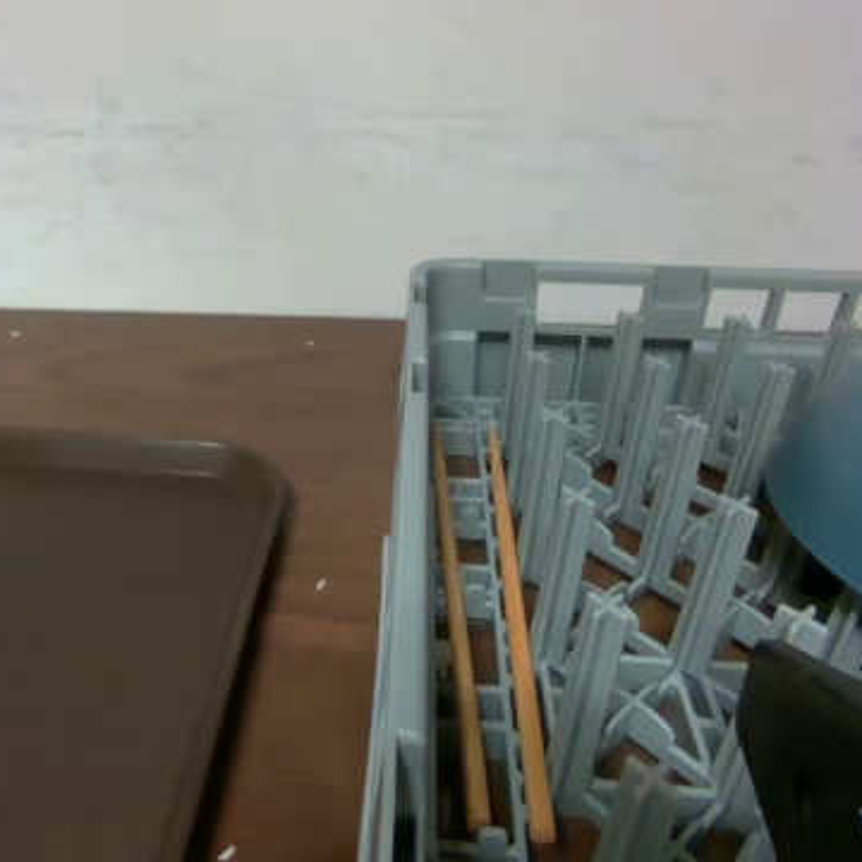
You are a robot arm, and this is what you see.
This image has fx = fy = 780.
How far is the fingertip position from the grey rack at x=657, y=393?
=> approximately 31.6 cm
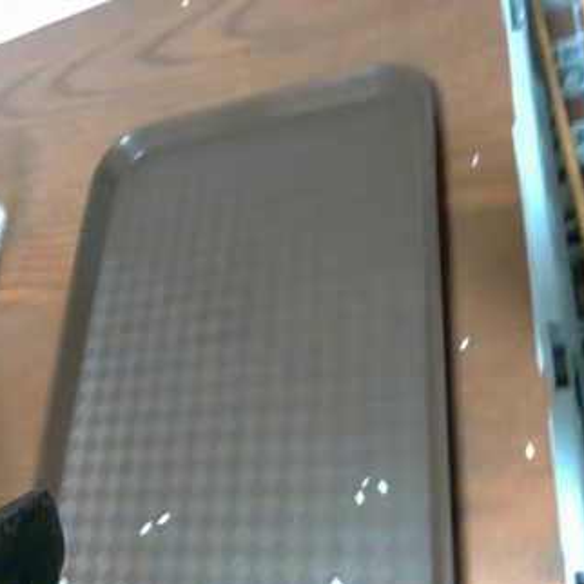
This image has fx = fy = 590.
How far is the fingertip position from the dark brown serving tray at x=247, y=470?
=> approximately 29.5 cm
